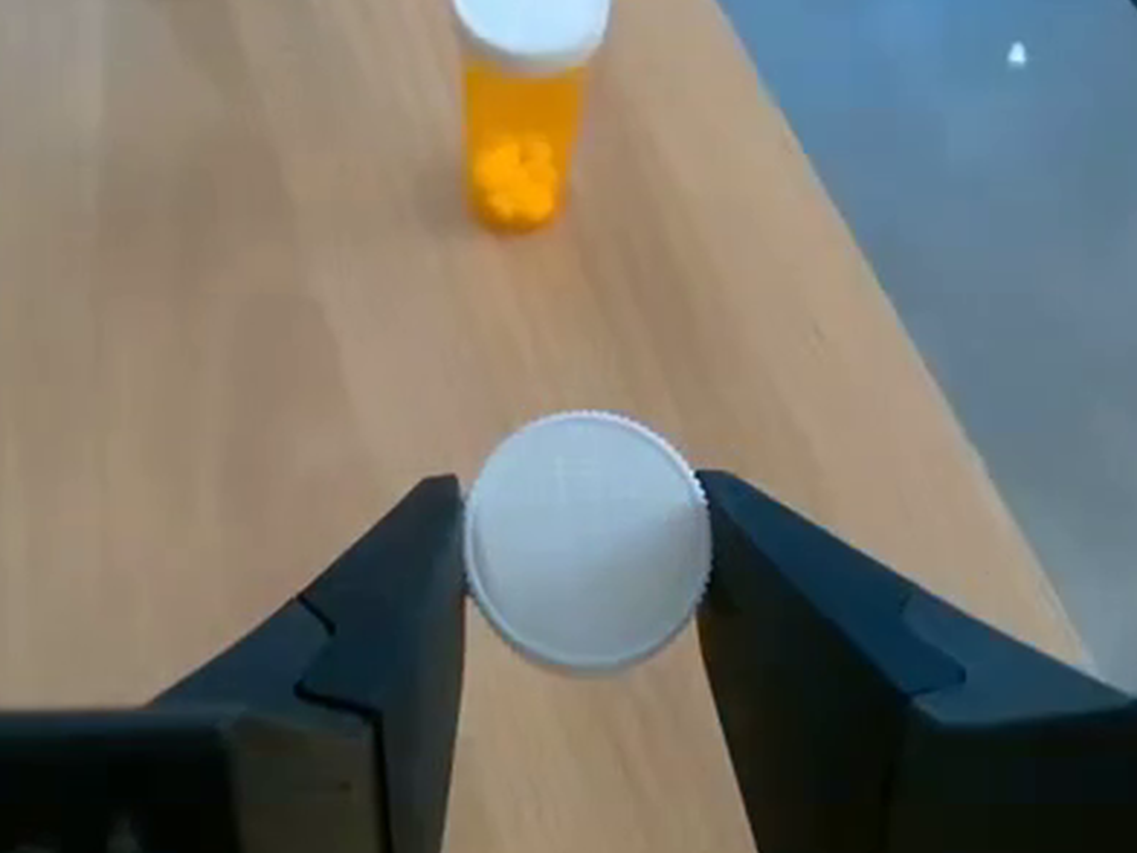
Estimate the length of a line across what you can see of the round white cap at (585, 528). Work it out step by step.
Physical span ≈ 2.6 cm
Endpoints: (574, 410), (600, 670)
Span in the image = sqrt((600 - 574)^2 + (670 - 410)^2) = 261 px
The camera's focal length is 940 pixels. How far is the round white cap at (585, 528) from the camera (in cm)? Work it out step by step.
Depth = focal length * physical span / span in the image = 940 * 2.6 / 261 = 9.4 cm
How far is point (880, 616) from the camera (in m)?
0.07
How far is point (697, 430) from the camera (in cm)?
19.1
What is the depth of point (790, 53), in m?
1.48
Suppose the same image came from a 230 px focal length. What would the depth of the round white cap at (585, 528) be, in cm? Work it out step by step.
Depth = focal length * physical span / span in the image = 230 * 2.6 / 261 = 2.3 cm
